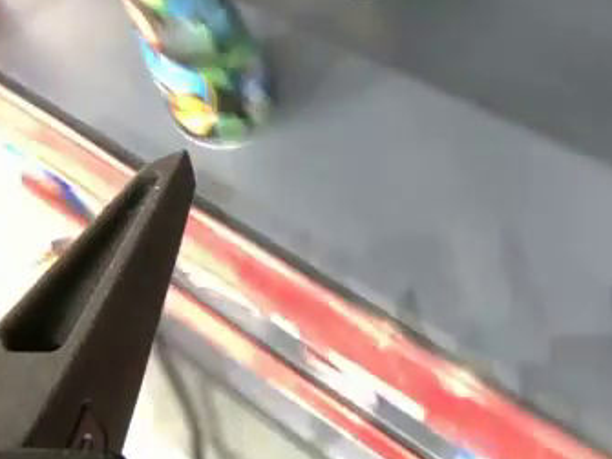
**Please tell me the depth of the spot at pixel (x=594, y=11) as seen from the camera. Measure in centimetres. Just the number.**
39.3

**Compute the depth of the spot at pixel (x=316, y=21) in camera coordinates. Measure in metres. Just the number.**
0.424

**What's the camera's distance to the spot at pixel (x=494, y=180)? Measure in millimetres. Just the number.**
338

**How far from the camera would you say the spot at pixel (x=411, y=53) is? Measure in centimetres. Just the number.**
39.7

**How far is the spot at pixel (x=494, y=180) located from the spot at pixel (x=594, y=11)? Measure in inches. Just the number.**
6.6

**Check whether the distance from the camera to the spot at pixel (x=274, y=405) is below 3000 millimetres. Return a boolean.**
True

